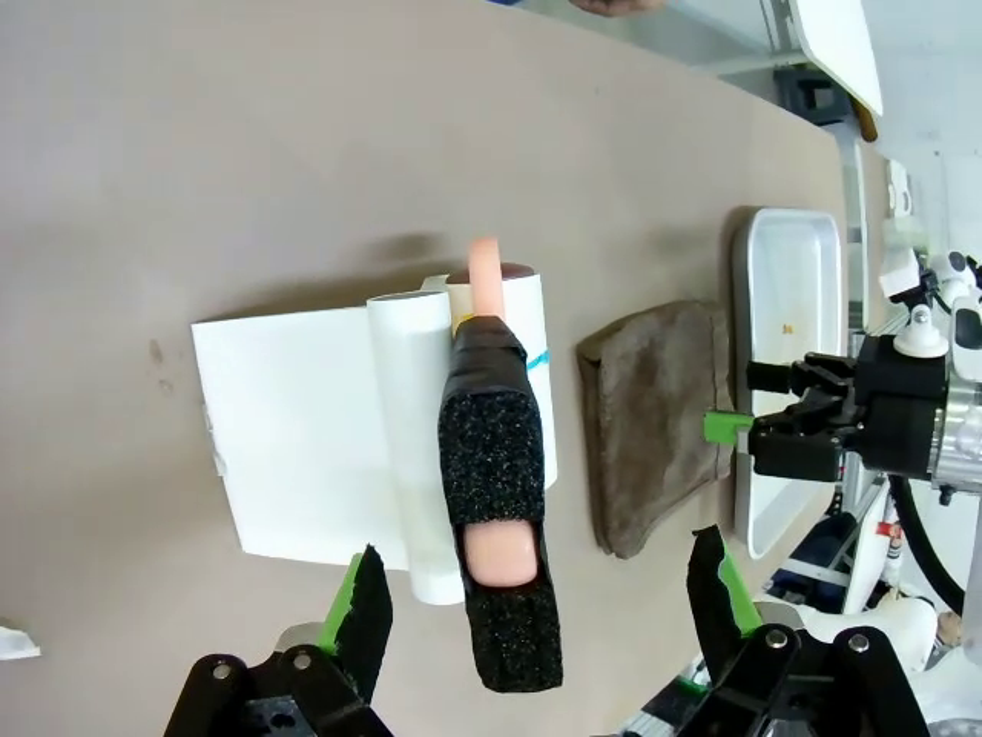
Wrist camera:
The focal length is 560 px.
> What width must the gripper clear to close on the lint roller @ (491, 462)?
2.1cm
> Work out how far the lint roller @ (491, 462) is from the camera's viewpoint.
11.1cm
